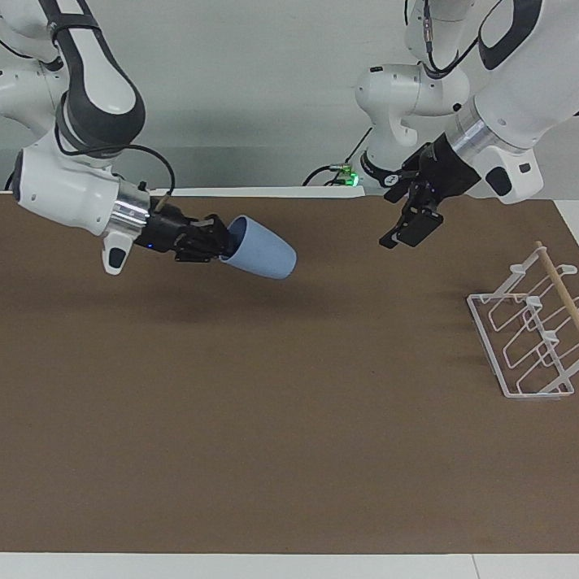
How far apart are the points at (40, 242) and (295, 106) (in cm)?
106.2
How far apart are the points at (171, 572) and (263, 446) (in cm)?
24.8
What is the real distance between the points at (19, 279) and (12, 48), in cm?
46.4
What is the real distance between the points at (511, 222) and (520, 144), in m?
0.773
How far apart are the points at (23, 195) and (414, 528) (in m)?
0.776
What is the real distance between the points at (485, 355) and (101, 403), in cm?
75.3
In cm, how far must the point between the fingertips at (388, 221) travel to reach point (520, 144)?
22.5
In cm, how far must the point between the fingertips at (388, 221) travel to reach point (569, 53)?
31.4
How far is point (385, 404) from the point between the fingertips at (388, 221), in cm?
37.1
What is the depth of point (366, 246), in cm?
115.5
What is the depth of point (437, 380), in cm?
96.0
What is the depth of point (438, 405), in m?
0.927
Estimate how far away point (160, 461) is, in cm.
86.3
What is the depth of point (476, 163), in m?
0.567
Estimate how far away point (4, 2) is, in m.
0.701
